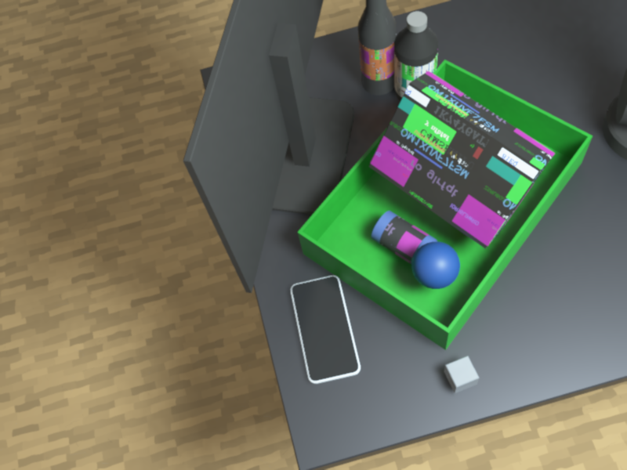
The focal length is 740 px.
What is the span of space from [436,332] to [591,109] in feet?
1.58

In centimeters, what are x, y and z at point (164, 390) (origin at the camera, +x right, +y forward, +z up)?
(-35.0, 175.7, -36.7)

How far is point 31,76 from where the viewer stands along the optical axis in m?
2.24

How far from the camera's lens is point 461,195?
1.02 m

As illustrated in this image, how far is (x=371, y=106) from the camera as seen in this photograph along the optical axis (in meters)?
1.26

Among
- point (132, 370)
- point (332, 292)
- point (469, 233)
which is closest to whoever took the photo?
point (469, 233)

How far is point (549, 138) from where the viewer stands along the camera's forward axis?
1167mm

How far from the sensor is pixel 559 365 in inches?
40.63

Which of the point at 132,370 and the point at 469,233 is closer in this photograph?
the point at 469,233

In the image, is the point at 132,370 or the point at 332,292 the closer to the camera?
the point at 332,292

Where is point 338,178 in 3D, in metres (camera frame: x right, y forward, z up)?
(0.040, 1.192, 0.091)

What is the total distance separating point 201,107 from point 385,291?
0.40 metres

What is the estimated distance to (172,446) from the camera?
5.563ft

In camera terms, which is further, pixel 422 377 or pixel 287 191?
pixel 287 191

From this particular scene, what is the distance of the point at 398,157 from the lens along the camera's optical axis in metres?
1.05

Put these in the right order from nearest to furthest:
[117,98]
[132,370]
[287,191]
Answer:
[287,191] → [132,370] → [117,98]

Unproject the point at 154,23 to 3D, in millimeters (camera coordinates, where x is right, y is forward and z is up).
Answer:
(-487, 2282, 647)

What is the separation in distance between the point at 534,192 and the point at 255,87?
48.4 cm

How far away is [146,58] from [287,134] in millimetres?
1234

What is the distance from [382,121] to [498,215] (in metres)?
0.32

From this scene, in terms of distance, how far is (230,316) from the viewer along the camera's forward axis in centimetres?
182.5

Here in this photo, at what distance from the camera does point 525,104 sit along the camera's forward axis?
1142 millimetres

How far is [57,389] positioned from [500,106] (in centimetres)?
123.4
